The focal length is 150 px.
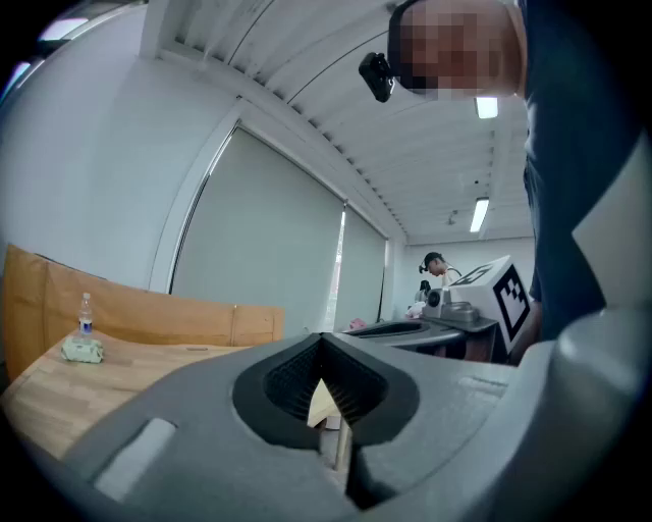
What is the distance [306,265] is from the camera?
1708 millimetres

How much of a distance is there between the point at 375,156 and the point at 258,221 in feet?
5.87

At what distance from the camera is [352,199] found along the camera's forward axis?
2337mm

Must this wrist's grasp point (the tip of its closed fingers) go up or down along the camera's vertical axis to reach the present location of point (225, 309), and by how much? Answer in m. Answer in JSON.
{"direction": "down", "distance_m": 0.264}

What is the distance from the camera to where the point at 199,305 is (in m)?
0.74

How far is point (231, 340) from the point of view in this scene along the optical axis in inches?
33.91

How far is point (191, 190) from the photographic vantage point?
74.6 cm

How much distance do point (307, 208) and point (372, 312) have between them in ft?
7.47

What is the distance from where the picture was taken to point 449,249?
321.8cm

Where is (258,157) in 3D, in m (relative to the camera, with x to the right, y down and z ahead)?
(-0.675, -1.033, 1.302)

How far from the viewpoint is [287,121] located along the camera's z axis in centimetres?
127.9

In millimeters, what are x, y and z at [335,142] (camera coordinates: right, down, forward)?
(134, -1558, 1732)

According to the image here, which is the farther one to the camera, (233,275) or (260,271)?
(260,271)

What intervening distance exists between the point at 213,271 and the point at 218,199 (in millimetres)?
575

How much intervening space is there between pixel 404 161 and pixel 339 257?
1680 mm

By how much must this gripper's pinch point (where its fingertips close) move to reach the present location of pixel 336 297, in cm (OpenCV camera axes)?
(14.5, 45.5, 196.0)

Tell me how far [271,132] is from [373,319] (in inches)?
132.45

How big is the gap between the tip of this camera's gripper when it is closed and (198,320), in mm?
1029

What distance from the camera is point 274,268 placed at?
4.624ft

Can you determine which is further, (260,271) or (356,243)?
(356,243)

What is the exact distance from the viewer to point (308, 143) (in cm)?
152.7

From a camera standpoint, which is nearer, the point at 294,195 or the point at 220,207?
the point at 220,207

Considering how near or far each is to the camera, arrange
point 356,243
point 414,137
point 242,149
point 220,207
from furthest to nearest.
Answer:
point 356,243 > point 414,137 > point 242,149 > point 220,207

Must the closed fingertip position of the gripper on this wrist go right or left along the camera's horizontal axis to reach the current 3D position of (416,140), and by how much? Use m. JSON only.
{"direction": "right", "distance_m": 1.123}

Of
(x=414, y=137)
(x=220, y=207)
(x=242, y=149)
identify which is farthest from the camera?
(x=414, y=137)

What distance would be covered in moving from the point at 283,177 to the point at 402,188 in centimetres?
198.2

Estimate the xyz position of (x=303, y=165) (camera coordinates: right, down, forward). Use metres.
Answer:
(-0.275, -1.160, 1.699)
